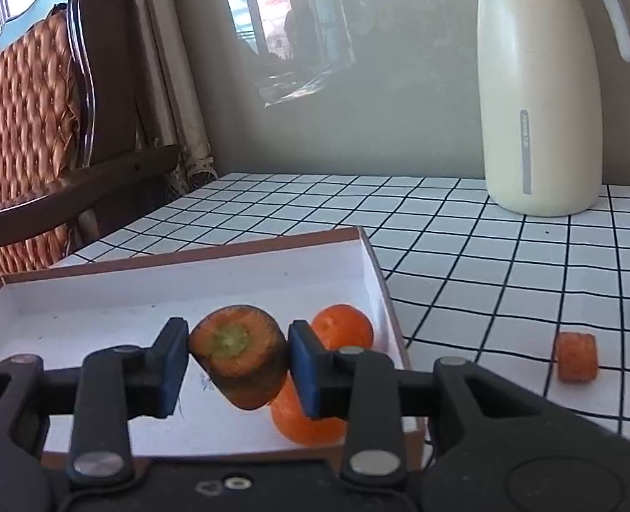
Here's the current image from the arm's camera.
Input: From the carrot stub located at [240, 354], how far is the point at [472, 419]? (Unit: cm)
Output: 7.0
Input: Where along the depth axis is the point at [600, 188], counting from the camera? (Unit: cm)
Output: 42.3
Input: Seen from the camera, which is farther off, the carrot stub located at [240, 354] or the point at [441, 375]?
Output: carrot stub located at [240, 354]
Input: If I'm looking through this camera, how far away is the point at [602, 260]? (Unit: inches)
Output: 13.3
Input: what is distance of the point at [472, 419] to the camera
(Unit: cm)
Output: 7.1
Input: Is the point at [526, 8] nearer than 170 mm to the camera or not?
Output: no
